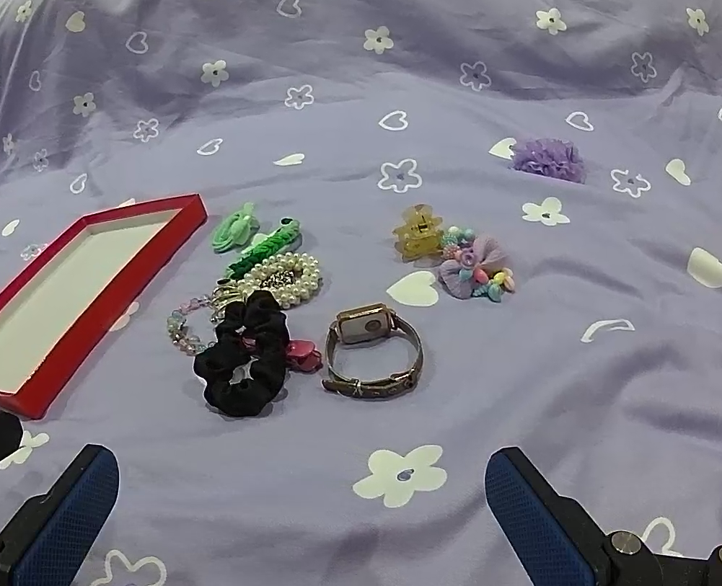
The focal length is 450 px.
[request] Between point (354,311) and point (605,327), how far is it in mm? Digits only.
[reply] 165
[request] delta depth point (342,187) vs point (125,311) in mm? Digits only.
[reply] 87
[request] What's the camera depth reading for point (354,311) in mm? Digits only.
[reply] 277
